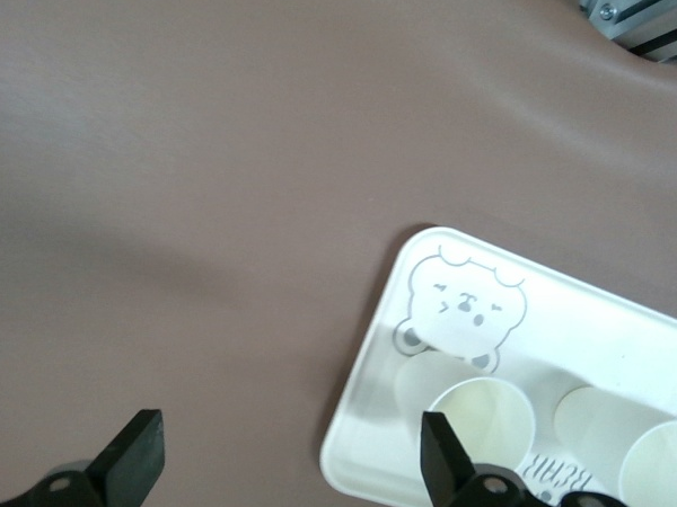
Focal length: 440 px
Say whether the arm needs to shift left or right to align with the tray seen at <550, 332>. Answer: right
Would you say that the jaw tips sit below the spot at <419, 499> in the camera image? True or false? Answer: false
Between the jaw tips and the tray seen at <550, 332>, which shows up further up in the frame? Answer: the tray seen at <550, 332>
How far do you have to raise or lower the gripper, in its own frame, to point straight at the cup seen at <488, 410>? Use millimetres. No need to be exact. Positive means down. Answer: 53
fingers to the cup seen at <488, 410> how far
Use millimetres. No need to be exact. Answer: 204
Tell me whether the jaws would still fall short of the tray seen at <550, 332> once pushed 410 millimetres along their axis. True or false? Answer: false
